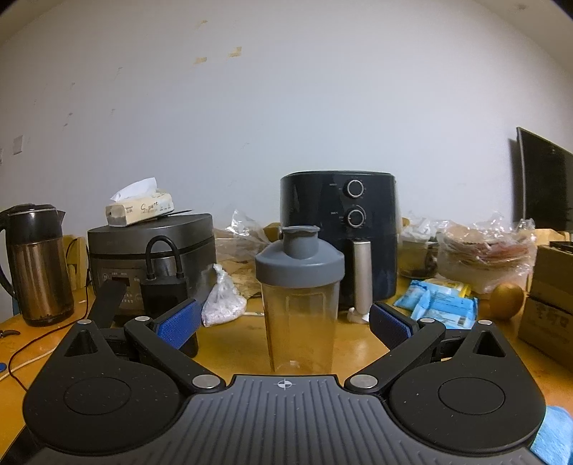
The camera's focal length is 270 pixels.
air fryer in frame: Yep.
